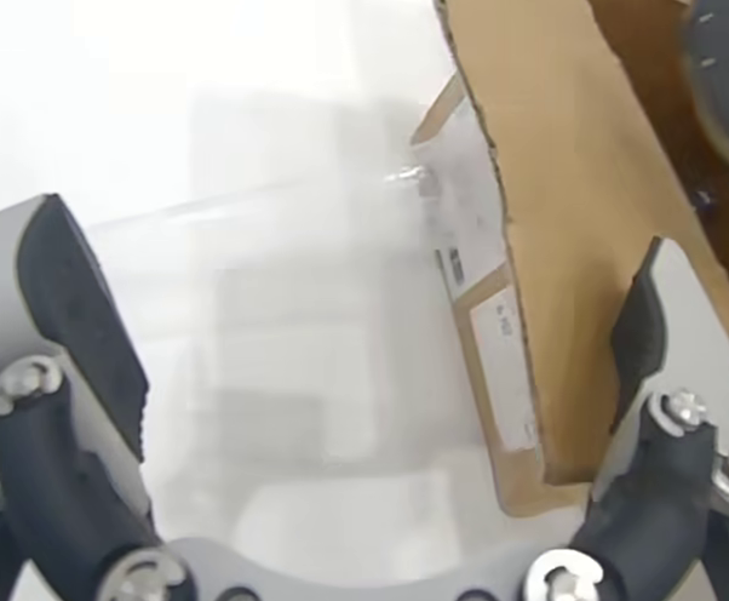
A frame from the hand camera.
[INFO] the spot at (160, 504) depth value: 9.8 inches.
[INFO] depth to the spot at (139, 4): 13.5 inches.
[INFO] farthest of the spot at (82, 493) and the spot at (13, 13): The spot at (13, 13).
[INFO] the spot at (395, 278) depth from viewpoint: 13.3 inches.
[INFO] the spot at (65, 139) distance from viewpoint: 11.5 inches.
